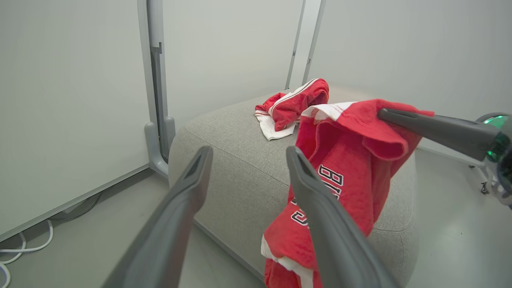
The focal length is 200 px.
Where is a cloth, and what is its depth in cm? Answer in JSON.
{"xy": [278, 114], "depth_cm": 43.8}
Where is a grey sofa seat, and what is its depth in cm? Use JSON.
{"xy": [249, 178], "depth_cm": 36.4}
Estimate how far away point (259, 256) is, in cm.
38.6
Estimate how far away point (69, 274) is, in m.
0.45
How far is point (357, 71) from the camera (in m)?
1.21
